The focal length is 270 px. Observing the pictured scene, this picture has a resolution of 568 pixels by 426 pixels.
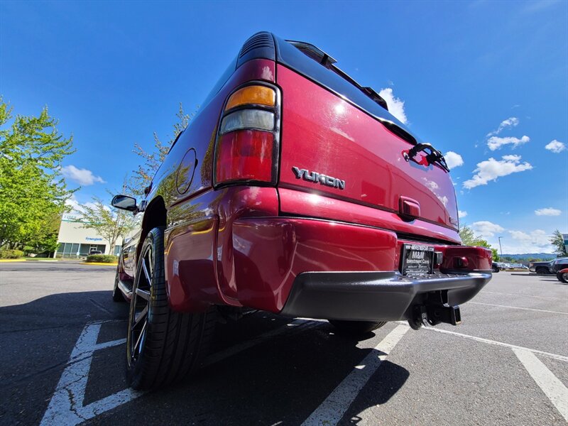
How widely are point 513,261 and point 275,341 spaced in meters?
76.0

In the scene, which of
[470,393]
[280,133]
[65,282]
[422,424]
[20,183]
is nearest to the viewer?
[280,133]

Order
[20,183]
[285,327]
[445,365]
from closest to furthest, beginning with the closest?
[445,365] → [285,327] → [20,183]

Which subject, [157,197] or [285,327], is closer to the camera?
[157,197]

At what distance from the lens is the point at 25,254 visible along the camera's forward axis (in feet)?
114

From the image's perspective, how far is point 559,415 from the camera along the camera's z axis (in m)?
1.57

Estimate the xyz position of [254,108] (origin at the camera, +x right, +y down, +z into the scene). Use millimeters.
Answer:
(-127, -451, 1179)

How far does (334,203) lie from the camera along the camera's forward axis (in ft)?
3.92

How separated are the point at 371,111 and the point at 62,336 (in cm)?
338

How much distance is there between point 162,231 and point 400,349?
2.37 m

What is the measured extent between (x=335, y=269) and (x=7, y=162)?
70.6 feet

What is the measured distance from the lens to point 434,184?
2084 mm

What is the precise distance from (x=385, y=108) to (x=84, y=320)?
13.1ft

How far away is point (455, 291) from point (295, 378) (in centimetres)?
120

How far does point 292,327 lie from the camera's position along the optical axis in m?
3.14

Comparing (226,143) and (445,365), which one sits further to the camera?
(445,365)

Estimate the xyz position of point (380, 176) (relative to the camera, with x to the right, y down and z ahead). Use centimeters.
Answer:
(54, -21, 154)

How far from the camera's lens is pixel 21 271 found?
9438 millimetres

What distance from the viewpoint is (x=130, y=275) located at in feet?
10.5

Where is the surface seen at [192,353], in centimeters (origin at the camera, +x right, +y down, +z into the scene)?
(-54, 83, 160)

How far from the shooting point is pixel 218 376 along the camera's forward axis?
184cm

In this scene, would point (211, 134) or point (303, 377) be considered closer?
point (211, 134)

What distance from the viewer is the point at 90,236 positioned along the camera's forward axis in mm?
41969
